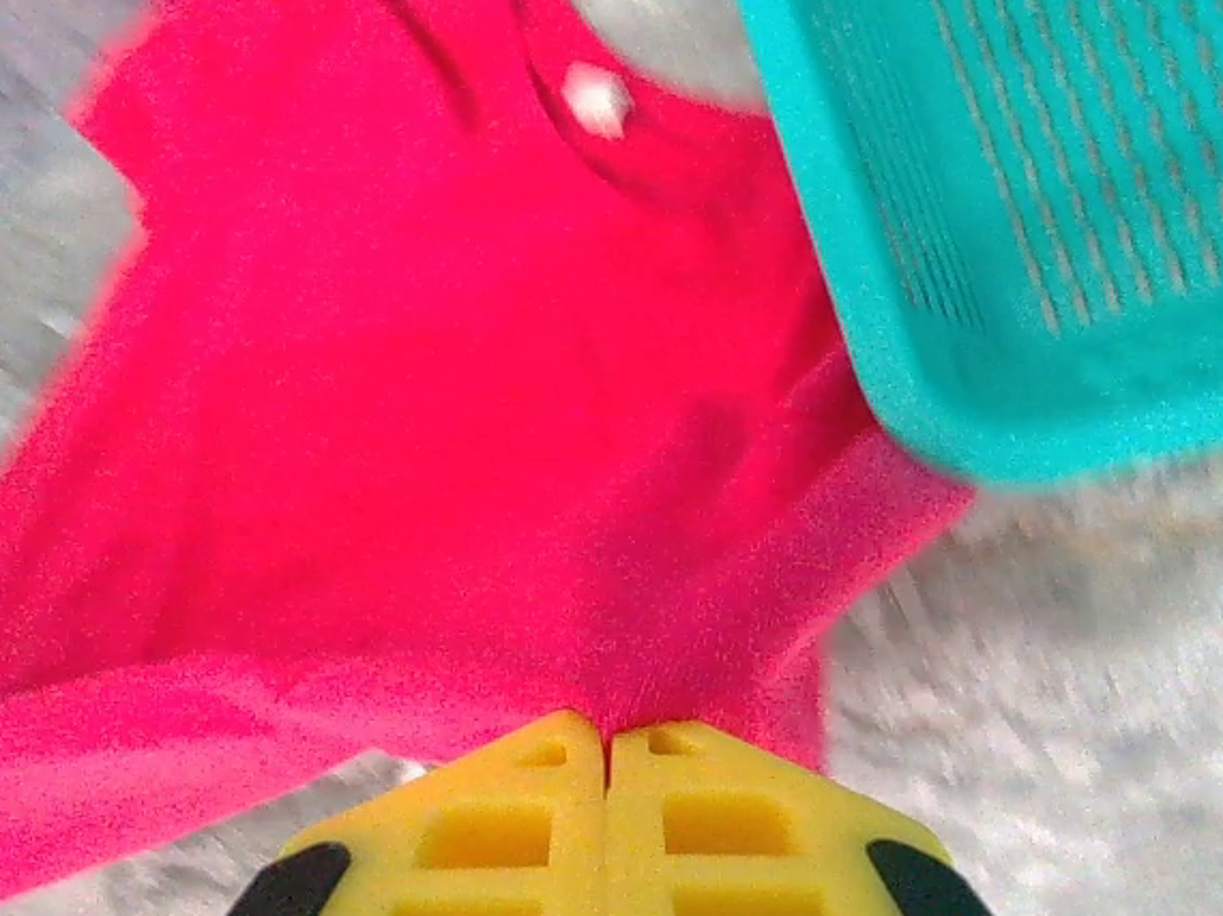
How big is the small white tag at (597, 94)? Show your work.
True size ~ 2.5 cm
Edge pixels: (586, 130), (606, 69)
Size in the image = sqrt((606 - 586)**2 + (130 - 69)**2) = 64 px
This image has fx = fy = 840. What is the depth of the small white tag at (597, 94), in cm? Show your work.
Distance = focal length * true size / size in the image = 840 * 2.5 / 64 = 32.8 cm
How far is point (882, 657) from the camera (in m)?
0.28
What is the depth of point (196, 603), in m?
0.42
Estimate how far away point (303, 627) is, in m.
0.38
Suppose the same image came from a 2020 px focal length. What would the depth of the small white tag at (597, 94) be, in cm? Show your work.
Distance = focal length * true size / size in the image = 2020 * 2.5 / 64 = 78.9 cm
